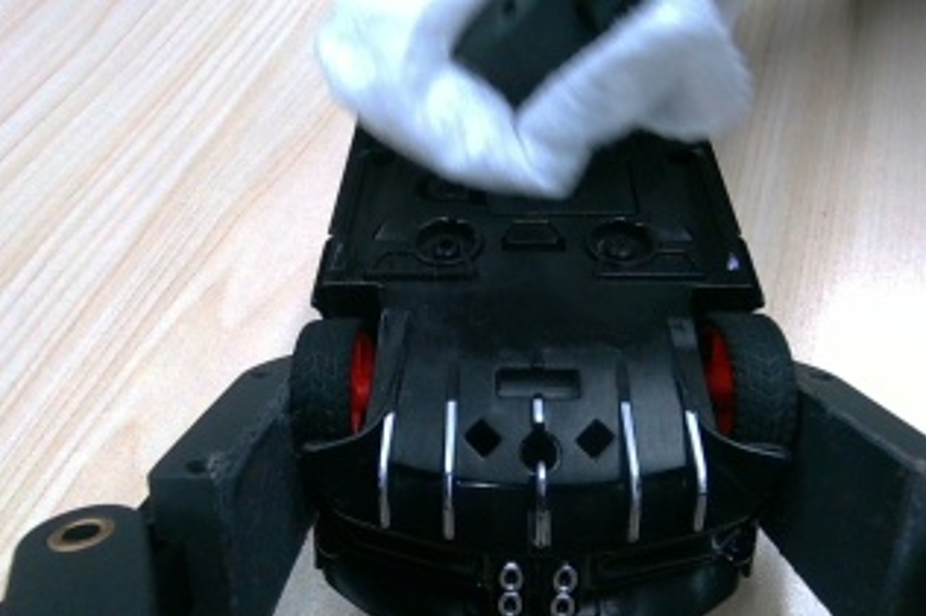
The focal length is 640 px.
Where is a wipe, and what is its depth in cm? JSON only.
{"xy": [657, 80], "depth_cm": 8.6}
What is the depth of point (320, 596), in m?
0.113
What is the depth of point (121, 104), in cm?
19.8
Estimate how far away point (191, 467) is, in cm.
6.2
